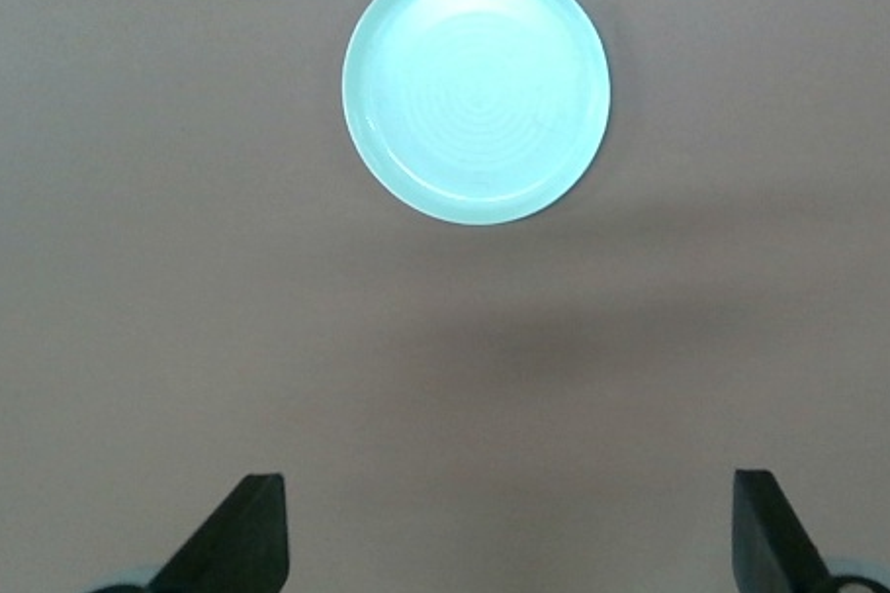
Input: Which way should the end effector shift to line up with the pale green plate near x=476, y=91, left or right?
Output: left
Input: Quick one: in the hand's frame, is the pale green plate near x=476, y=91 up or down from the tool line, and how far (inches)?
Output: 4.2 up
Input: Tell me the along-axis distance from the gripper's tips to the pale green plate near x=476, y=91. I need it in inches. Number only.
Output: 14.9
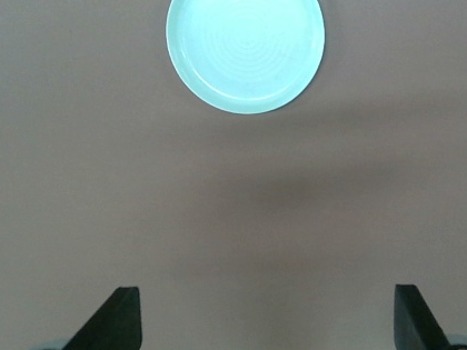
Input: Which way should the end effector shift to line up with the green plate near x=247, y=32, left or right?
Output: left
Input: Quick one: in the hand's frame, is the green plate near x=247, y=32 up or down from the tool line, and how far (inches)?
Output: 5.9 up
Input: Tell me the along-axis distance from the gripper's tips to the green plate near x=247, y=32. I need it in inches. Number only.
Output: 14.1
